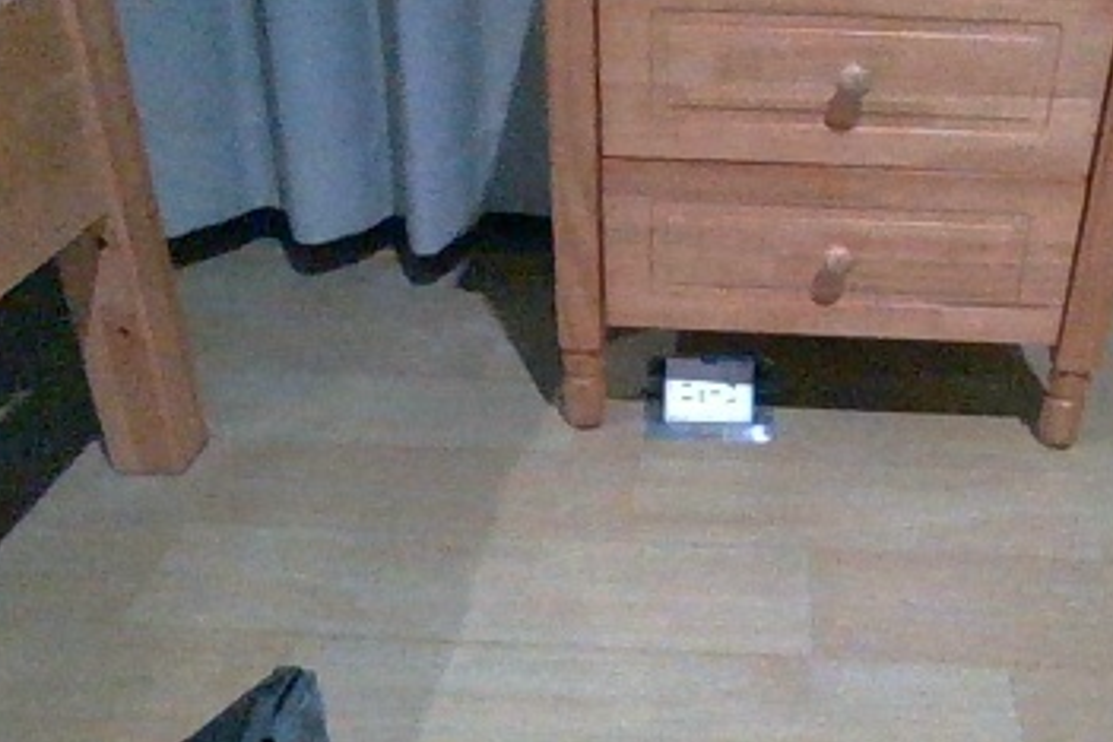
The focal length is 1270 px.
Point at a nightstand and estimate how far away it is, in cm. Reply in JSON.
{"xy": [860, 20], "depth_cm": 89.1}
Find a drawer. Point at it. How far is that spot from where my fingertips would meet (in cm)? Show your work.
Where the fingertips would meet: at (820, 726), depth ≈ 10.2 cm
Drawer: at (727, 61), depth ≈ 91.0 cm
Ahead = object depth − fingertip depth = 91.0 − 10.2 = 80.8 cm
Right of the fingertips ≈ 0.4 cm
Down from the fingertips ≈ -30.7 cm
Total distance = √(ahead² + right² + down²) = √(80.8² + 0.4² + (-30.7)²) = 86.4 cm
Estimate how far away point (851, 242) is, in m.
0.975
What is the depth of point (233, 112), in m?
1.266
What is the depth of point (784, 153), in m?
0.942
